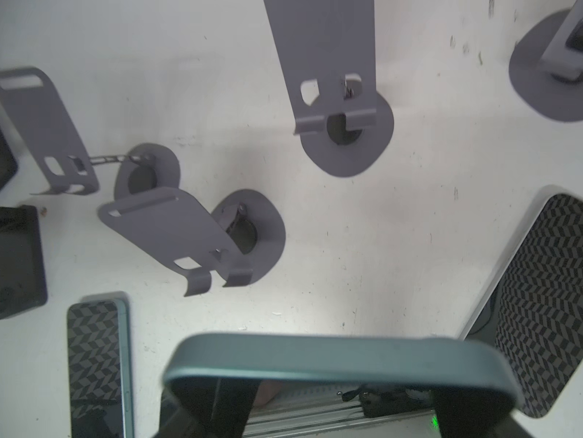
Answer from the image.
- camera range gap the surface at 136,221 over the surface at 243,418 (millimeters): 59
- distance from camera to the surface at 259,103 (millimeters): 260
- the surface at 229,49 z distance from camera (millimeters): 282
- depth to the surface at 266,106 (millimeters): 257
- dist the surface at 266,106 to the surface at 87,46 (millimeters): 257
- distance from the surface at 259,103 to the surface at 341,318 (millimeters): 211
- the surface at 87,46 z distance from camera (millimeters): 353
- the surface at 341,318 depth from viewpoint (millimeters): 205
